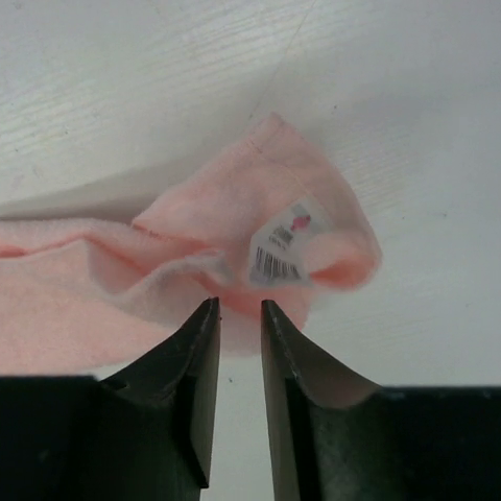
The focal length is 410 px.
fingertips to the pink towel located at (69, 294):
18 centimetres.
